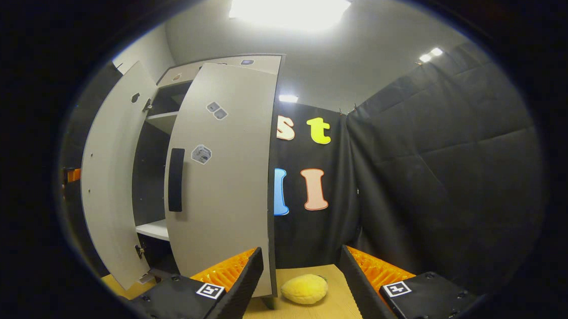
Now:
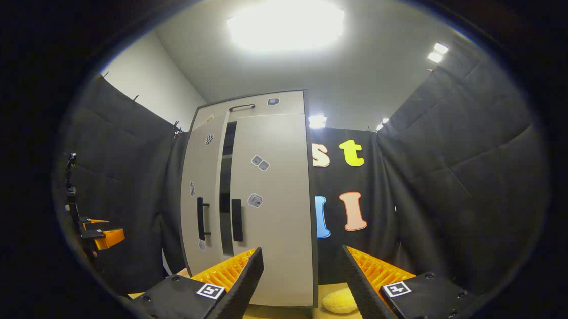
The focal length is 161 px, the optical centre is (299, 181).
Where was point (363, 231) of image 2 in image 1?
[323, 211]
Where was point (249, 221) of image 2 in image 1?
[197, 186]
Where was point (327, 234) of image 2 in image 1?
[285, 211]
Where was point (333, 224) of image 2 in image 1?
[293, 201]
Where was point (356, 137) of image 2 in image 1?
[325, 116]
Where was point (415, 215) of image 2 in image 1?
[379, 199]
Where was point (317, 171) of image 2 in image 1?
[280, 143]
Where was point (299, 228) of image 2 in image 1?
[254, 197]
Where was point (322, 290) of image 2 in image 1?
[281, 275]
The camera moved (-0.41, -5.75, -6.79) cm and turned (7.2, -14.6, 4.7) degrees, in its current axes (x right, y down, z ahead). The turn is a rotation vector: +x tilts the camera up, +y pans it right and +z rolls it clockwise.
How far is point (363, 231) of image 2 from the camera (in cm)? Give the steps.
Match in image 1: (323, 211)
Lens distortion: too large to triangulate
Depth by eye: about 99.6 cm
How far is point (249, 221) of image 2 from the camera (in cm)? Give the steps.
Match in image 1: (197, 186)
Lens distortion: too large to triangulate
Depth by eye: about 44.3 cm
